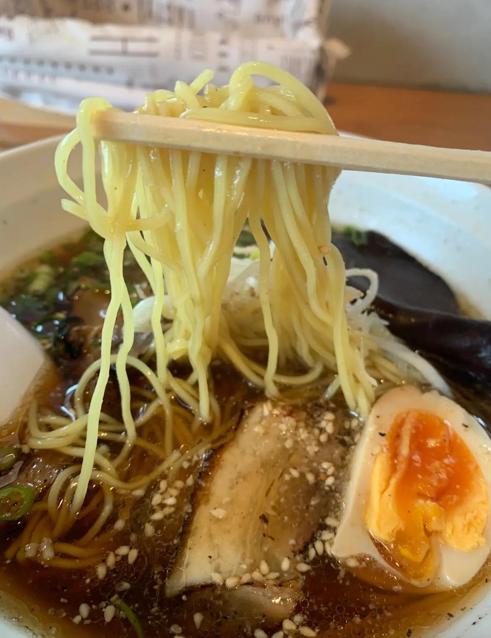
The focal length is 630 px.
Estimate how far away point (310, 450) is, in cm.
16.5
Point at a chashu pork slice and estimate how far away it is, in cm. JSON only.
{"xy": [256, 506], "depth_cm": 15.3}
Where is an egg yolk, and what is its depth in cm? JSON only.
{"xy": [424, 494], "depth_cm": 15.0}
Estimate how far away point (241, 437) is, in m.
0.164
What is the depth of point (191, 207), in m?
0.144
